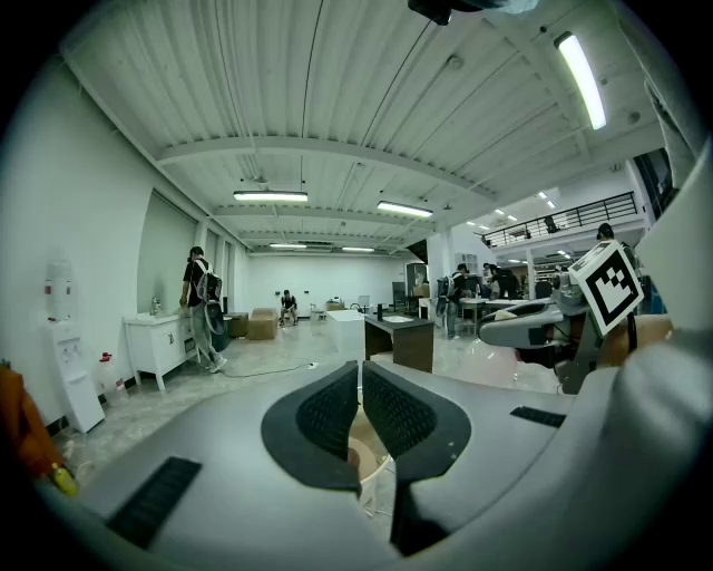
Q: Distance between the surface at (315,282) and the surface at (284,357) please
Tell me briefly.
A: ~10.0 feet
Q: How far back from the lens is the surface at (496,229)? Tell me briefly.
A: Around 14.4 feet.
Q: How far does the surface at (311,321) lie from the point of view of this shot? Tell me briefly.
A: I'd say 18.0 feet.
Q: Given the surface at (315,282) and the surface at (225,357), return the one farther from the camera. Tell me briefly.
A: The surface at (315,282) is farther.
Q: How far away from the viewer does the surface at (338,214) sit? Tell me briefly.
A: I'd estimate 12.4 feet.
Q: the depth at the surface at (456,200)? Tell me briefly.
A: Somewhere near 10.3 feet.
